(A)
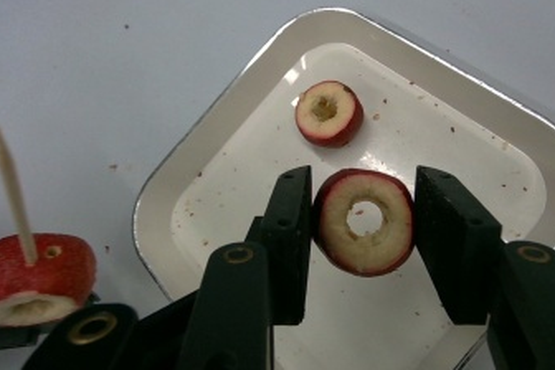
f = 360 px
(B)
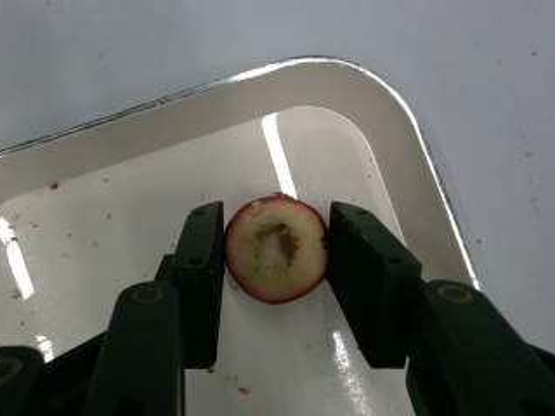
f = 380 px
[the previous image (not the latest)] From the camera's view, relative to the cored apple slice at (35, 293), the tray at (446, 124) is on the right.
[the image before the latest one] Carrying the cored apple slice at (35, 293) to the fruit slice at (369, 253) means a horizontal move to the right in the frame.
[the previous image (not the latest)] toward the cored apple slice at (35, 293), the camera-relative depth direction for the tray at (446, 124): closer
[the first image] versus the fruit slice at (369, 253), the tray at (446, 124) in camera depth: farther
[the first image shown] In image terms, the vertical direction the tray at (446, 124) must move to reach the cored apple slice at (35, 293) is down.
